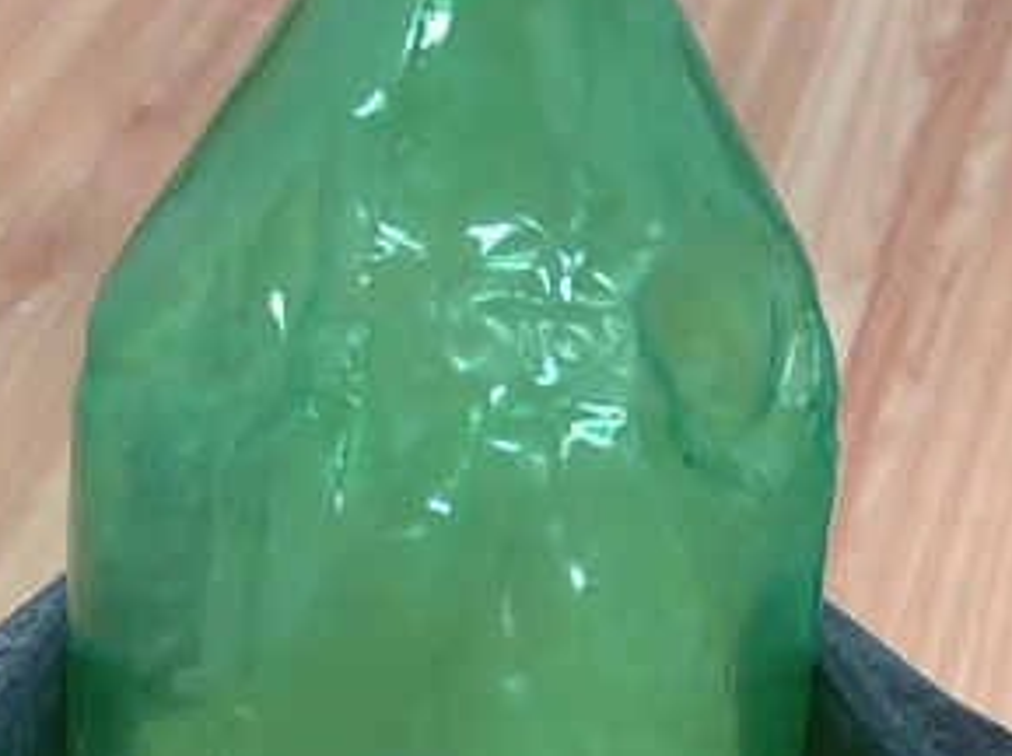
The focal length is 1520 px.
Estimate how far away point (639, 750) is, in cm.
10.2
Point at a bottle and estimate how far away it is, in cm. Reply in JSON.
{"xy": [456, 414], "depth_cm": 9.7}
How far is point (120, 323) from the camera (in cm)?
10.7
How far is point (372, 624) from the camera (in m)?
0.098
